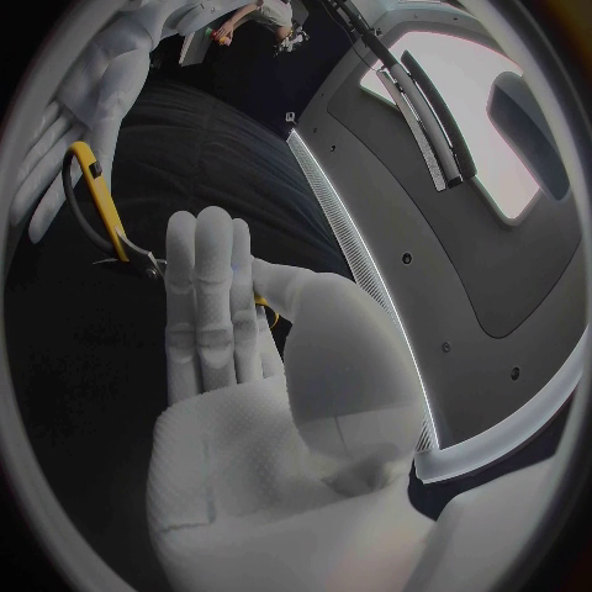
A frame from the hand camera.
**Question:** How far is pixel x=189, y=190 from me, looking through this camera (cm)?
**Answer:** 63.5 cm.

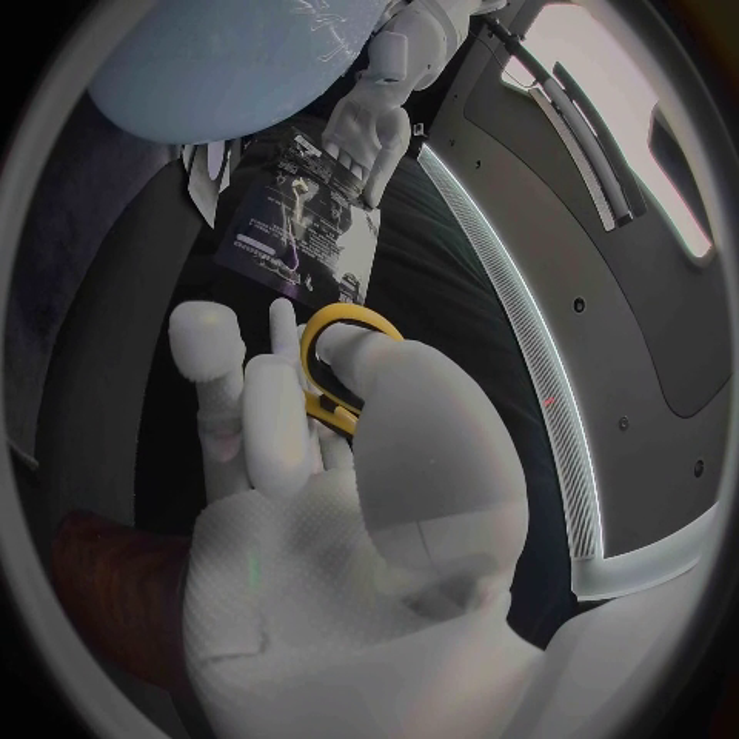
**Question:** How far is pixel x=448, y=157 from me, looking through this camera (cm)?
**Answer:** 170.5 cm.

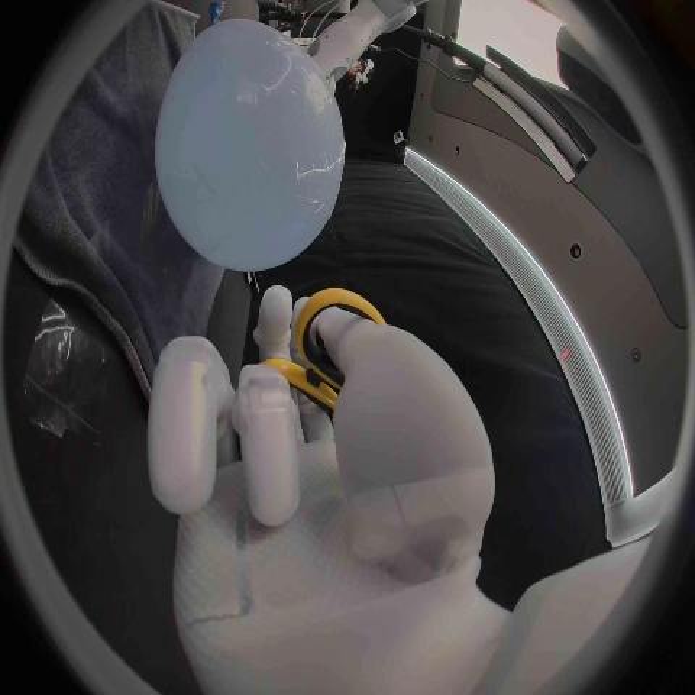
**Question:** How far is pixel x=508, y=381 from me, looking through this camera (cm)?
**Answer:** 76.6 cm.

